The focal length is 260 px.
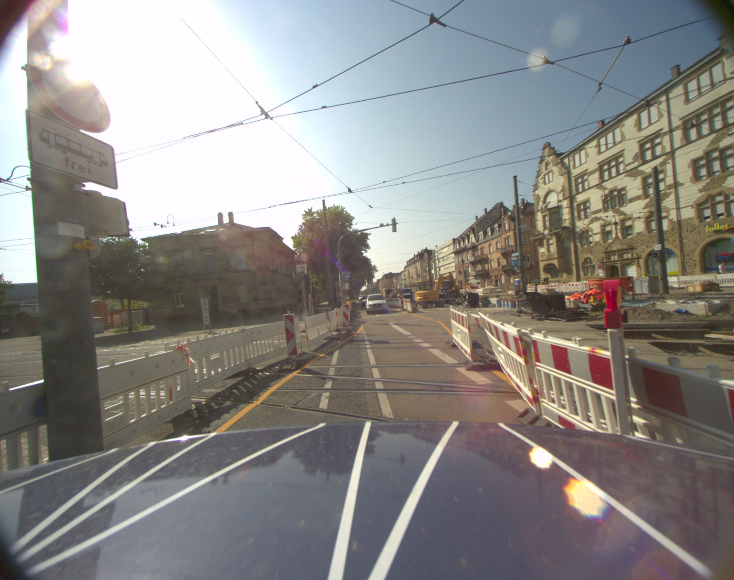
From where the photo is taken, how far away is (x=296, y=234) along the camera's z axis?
4511cm

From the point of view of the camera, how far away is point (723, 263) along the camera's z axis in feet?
70.3

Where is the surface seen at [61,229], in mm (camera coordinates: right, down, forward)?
(-2711, -559, 2277)

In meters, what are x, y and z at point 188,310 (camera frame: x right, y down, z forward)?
(-20.45, 1.98, 29.26)

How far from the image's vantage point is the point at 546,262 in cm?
3877

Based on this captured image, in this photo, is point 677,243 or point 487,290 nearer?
point 677,243

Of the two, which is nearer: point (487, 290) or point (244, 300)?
point (244, 300)

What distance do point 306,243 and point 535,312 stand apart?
33.5m

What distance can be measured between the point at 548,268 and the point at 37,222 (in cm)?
4827

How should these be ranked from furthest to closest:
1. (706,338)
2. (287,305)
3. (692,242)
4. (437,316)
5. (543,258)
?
(543,258), (287,305), (692,242), (437,316), (706,338)

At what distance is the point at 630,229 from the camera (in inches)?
1107

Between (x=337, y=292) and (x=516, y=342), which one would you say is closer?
(x=516, y=342)

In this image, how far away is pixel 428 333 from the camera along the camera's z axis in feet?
39.3

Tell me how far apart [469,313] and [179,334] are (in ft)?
69.8

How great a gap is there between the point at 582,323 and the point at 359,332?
29.5ft

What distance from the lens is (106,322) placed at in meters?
26.8

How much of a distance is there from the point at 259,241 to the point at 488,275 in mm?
48624

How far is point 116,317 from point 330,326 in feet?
104

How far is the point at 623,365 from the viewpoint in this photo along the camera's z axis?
1.56 m

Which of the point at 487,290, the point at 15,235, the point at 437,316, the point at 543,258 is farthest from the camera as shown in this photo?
the point at 487,290

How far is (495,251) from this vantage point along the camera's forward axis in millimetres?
54449

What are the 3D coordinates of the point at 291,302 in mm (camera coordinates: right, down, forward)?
(-11848, 1521, 39605)

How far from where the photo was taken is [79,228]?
99.8 inches
